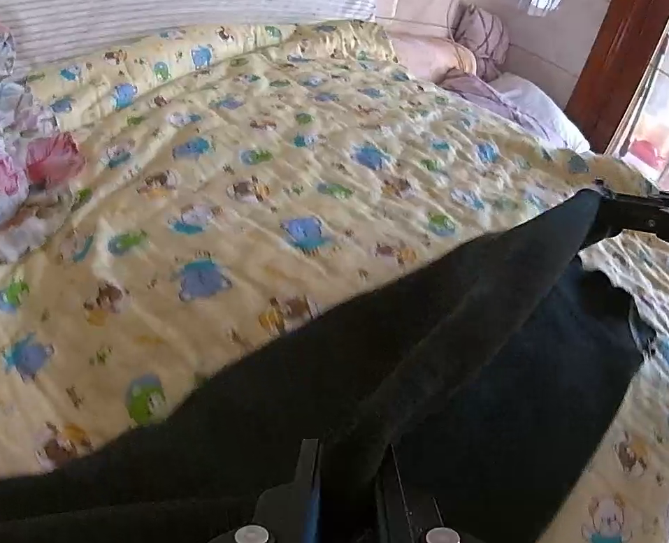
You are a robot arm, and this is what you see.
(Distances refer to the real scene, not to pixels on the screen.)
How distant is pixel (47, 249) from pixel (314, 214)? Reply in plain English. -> Estimated: 0.194 metres.
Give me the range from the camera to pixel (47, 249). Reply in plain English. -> I'd say 0.257 metres.
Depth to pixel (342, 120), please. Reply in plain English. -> 0.433 metres or so.
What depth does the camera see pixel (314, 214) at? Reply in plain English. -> 0.306 metres, roughly.
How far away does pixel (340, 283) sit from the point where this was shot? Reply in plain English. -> Close to 0.256 metres.
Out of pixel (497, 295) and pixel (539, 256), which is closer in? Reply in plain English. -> Pixel (497, 295) is the nearer one.
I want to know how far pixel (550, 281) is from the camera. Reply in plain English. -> 0.178 metres from the camera.
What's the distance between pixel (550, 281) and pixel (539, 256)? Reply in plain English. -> That's roughly 0.015 metres.
